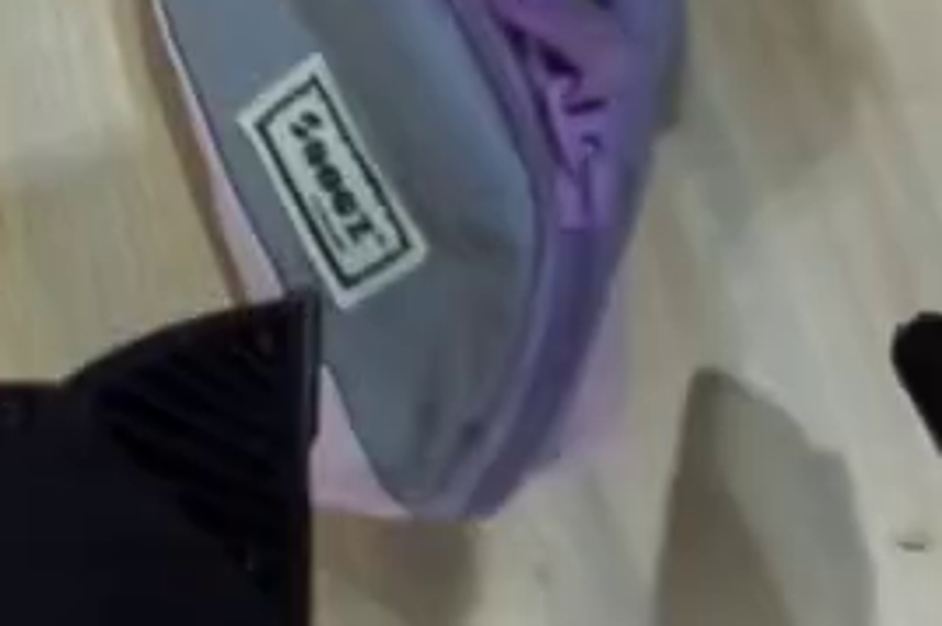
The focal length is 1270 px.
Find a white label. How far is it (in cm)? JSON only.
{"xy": [348, 215], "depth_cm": 21.4}
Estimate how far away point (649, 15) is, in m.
0.19
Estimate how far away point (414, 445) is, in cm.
22.0
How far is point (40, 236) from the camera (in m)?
0.26
